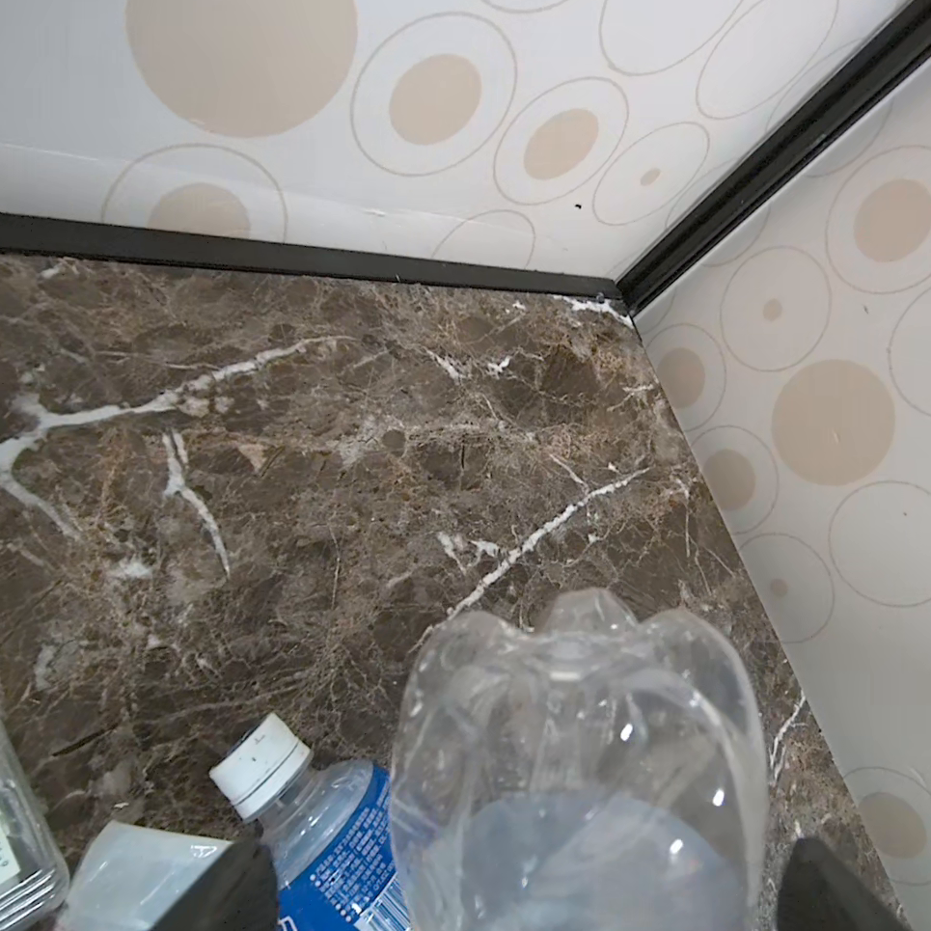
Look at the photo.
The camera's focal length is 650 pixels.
> how far is the bottle near (x=321, y=811) away from the gripper tips
Measure in mm. Return JSON.
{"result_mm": 172}
